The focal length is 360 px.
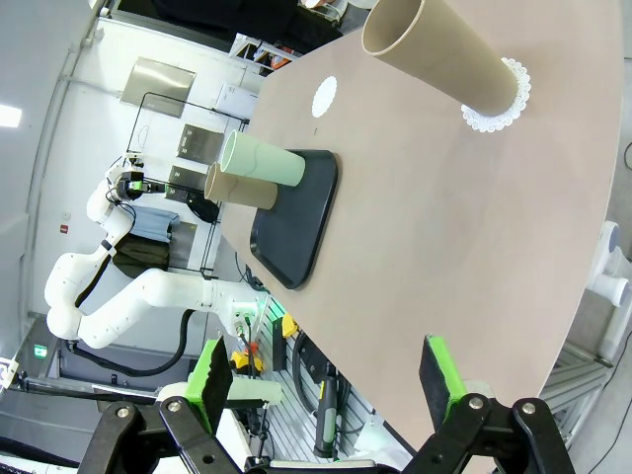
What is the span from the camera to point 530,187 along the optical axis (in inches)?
11.60

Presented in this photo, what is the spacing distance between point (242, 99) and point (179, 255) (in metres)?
2.14

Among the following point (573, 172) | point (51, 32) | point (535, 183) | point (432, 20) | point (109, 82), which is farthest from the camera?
point (109, 82)

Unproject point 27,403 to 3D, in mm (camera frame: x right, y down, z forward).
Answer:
(-2948, 1579, 2489)

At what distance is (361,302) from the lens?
48.6cm

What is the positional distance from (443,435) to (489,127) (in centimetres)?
35.5

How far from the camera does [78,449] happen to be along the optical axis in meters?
2.41

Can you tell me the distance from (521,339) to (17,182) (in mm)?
3968

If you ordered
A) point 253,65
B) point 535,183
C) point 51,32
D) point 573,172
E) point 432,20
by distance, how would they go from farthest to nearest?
point 253,65 > point 51,32 > point 535,183 > point 573,172 > point 432,20

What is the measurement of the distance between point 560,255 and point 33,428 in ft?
12.97

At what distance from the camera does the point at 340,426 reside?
0.69 meters

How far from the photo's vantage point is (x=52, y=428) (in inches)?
96.19

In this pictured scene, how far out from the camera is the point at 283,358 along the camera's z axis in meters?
0.95

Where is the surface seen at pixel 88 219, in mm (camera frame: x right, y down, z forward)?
(-2819, -343, 3755)

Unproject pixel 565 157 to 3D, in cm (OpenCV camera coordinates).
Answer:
(22.6, -8.2, 26.5)

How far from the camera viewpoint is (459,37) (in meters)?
0.25

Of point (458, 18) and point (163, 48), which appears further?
point (163, 48)

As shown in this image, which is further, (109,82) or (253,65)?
(253,65)

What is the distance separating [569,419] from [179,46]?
486.4 cm

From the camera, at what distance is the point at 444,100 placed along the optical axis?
41.3cm

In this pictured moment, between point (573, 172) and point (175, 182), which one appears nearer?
point (573, 172)

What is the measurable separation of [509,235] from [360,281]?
0.763ft

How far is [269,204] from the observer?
0.82 m
